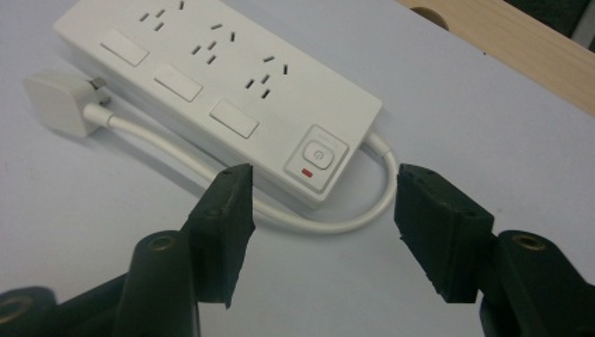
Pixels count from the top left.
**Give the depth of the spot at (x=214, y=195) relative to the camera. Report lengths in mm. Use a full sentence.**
The z-distance from the camera to the spot at (x=214, y=195) is 80mm.

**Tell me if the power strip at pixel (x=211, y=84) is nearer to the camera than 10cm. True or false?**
false

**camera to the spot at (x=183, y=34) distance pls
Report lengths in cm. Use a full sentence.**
In camera coordinates, the spot at (x=183, y=34) has a depth of 20.7cm.

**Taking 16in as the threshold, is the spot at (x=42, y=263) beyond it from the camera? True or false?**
false

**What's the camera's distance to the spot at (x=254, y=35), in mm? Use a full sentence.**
The distance from the camera to the spot at (x=254, y=35) is 213mm.

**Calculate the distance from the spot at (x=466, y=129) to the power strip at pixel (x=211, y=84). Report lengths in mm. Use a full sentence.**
In the real scene, the spot at (x=466, y=129) and the power strip at pixel (x=211, y=84) are separated by 193mm, point to point.

